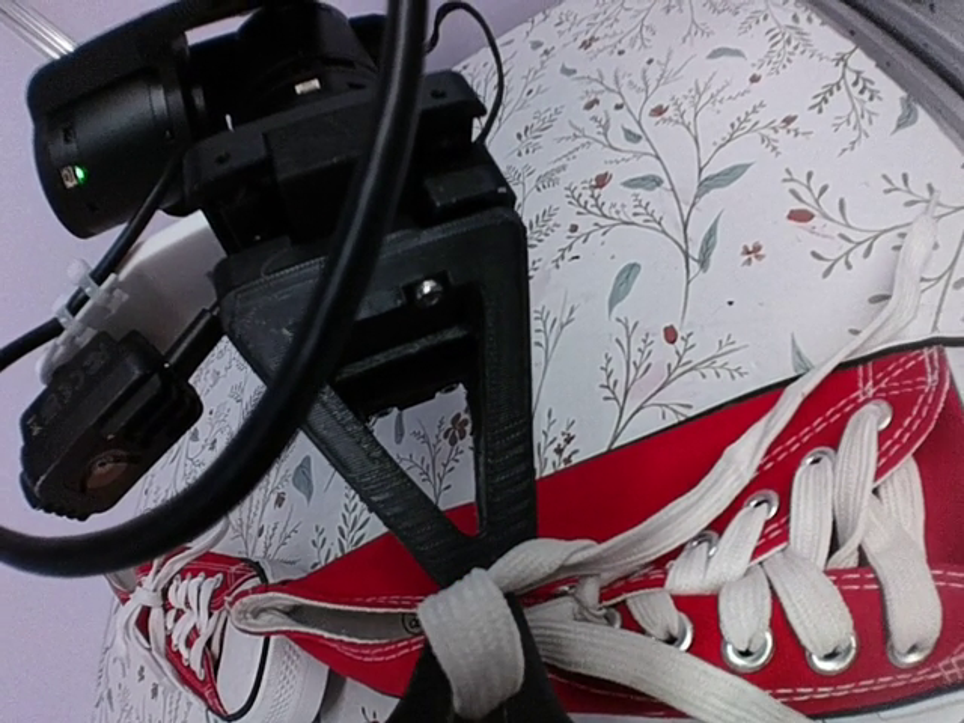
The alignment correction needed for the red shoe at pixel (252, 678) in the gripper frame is 8.6 centimeters left and 9.2 centimeters down.
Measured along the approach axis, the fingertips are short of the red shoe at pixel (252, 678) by 2.5 centimeters.
